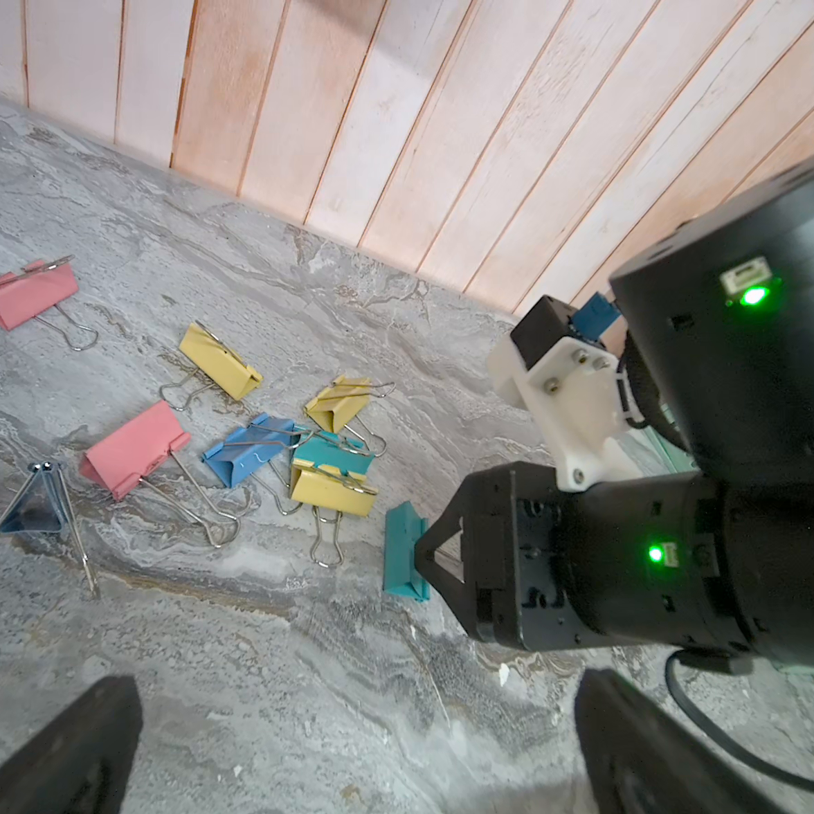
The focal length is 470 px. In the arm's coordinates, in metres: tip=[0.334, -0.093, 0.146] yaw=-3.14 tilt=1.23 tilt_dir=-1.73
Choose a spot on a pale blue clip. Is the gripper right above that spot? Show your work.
Pale blue clip: pixel (36, 507)
Going straight down, the gripper lands at: (217, 776)
Offset right in the image: about -0.099 m
Offset up in the image: about 0.085 m
Image right, in the arm's axes = (cos(yaw), sin(yaw)) = (cos(-3.14), sin(-3.14)) = (-1.000, -0.002)
Image up, in the arm's axes = (-sin(yaw), cos(yaw)) = (0.002, -1.000)
Move = offset right * image right + offset up * image up = -0.099 * (-1.000, -0.002) + 0.085 * (0.002, -1.000) = (0.099, -0.085) m
Goal = tip + move = (0.334, -0.093) + (0.099, -0.085) = (0.433, -0.178) m
Length of the move = sqrt(0.099^2 + (-0.085)^2) = 0.130 m
Lined up (within 0.02 m)? 0.130 >= 0.02, so no
